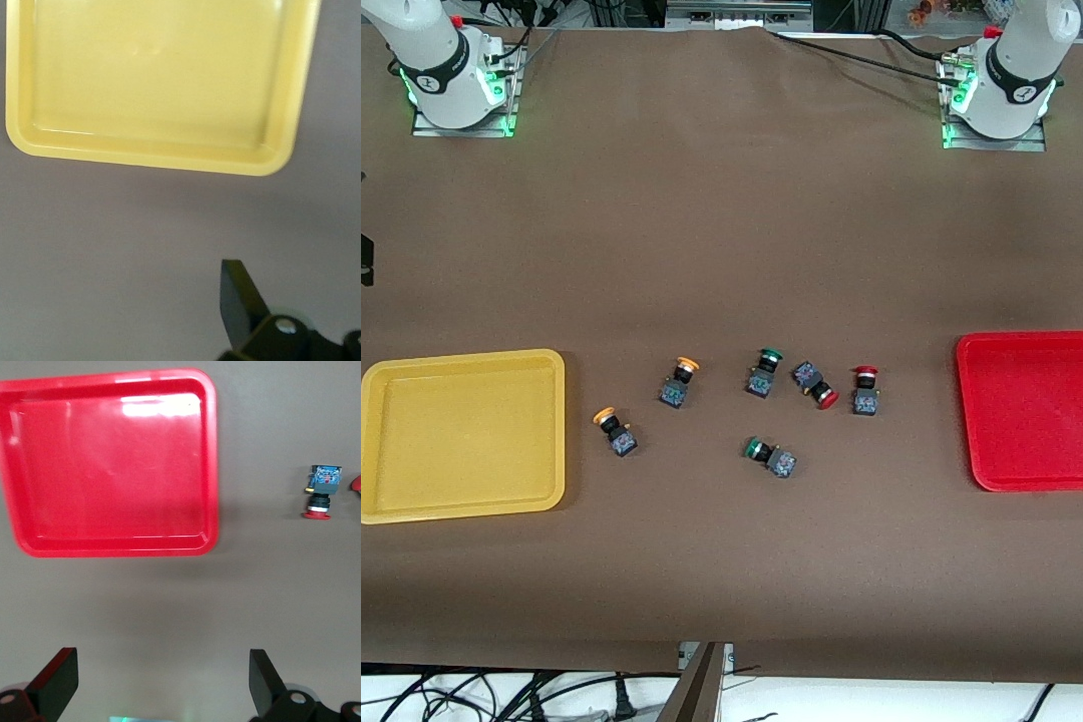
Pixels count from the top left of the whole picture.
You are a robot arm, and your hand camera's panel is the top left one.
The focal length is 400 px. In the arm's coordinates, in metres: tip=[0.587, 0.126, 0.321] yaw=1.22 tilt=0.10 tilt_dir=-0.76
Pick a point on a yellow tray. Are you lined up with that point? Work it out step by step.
Yellow tray: at (164, 159)
Spot straight below the gripper: (133, 118)
Gap right in the picture ≈ 0.037 m
Gap up in the picture ≈ -0.045 m
Picture right, in the arm's axes = (cos(yaw), sin(yaw)) = (cos(1.22), sin(1.22)) = (0.344, 0.939)
Picture up, in the arm's axes = (-sin(yaw), cos(yaw)) = (-0.939, 0.344)
Move = gap right × picture right + gap up × picture up = 0.037 × (0.344, 0.939) + (-0.045) × (-0.939, 0.344) = (0.055, 0.019) m
Goal = tip + move = (0.587, 0.126) + (0.055, 0.019) = (0.642, 0.145) m
Length of the move = √(0.055² + 0.019²) = 0.058 m
Lined up (within 0.02 m)? 0.058 ≥ 0.02, so no
